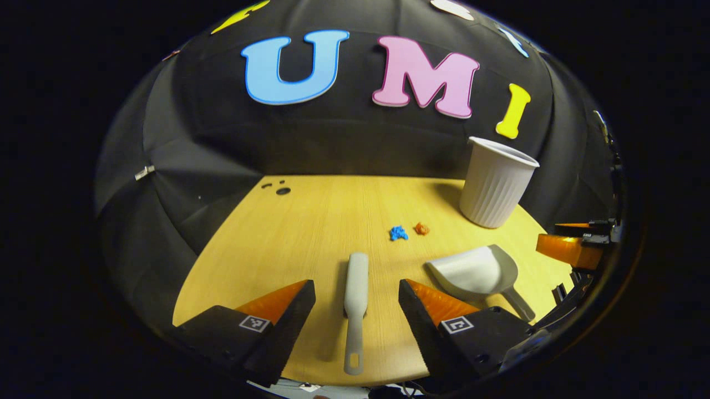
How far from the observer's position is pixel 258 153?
539mm

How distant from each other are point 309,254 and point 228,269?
0.631ft

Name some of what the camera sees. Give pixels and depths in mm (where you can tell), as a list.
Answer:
- blue scrap [397, 233]: 407 mm
- small grey broom [355, 299]
- wooden desktop [310, 221]: 445 mm
- orange scrap [421, 228]: 419 mm
- dustpan [477, 271]: 279 mm

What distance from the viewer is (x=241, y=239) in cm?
37.2

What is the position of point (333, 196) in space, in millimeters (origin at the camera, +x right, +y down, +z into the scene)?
(-65, -24, 556)

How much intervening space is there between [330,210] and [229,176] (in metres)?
0.438

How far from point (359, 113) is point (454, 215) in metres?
0.449

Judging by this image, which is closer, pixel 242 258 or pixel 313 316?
pixel 313 316

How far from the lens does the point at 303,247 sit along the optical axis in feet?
1.208

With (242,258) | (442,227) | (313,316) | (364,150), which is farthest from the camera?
(364,150)

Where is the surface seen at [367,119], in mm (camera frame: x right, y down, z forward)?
(40, -290, 485)

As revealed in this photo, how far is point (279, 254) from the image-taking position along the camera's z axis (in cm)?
34.6

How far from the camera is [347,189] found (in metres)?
0.597

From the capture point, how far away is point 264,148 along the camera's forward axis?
529 mm

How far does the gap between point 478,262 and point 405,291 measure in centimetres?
29.6

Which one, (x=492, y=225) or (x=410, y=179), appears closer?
(x=492, y=225)

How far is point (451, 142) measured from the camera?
0.539m

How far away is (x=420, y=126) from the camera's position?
0.504 m
